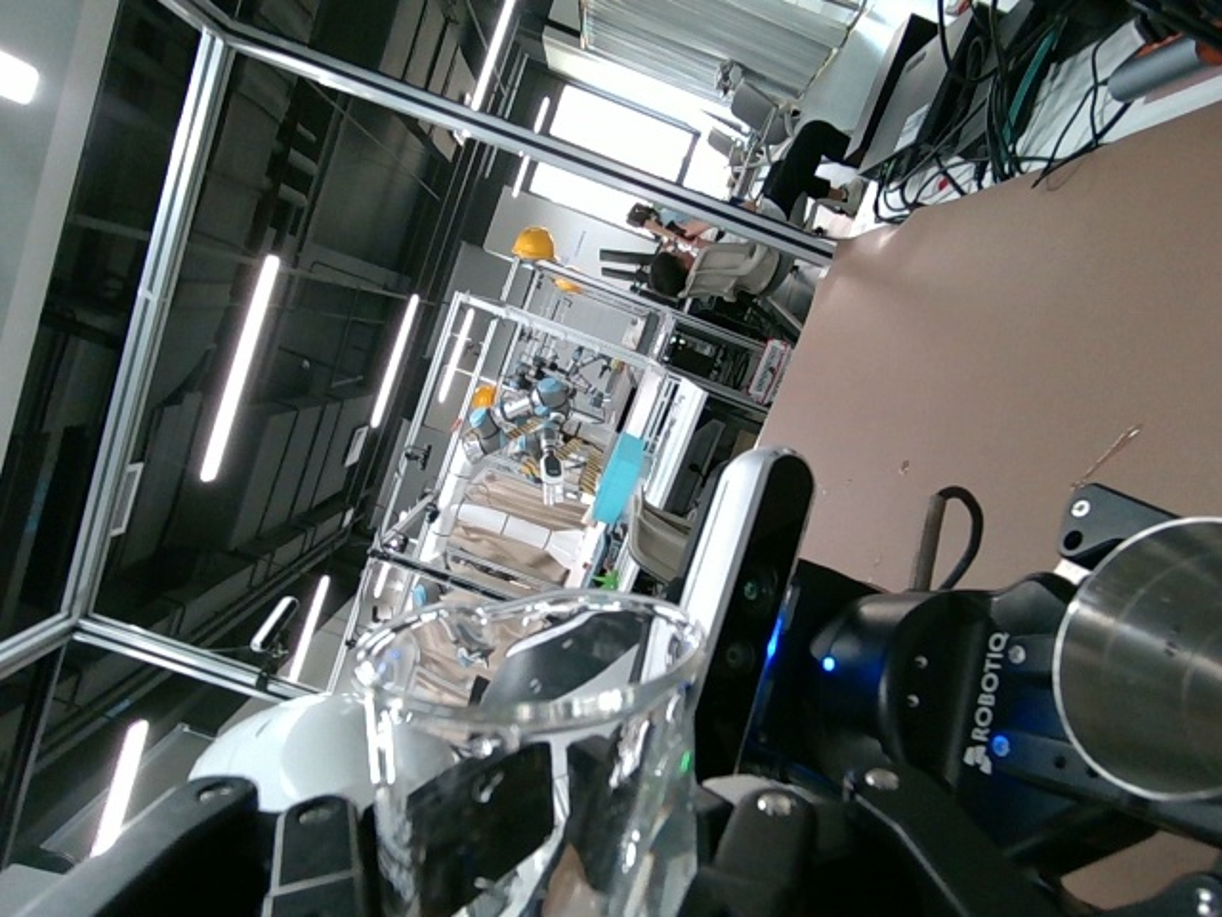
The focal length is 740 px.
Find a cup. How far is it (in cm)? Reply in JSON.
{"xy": [527, 717], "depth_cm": 9.3}
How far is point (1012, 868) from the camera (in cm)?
8.2
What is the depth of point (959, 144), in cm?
88.6
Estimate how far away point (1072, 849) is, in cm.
18.1
